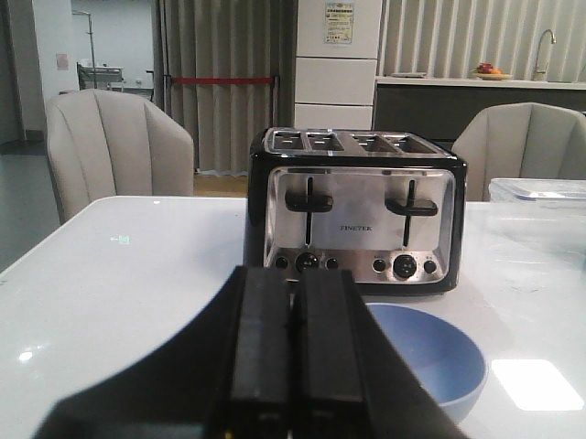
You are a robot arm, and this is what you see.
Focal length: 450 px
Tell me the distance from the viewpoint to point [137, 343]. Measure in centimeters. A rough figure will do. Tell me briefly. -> Somewhere near 45 cm.
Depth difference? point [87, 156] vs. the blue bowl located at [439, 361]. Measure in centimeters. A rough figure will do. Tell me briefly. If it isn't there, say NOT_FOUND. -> Approximately 110 cm.
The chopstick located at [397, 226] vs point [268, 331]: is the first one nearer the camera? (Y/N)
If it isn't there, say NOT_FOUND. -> NOT_FOUND
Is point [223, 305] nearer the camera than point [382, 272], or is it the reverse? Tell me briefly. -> Point [223, 305] is closer.
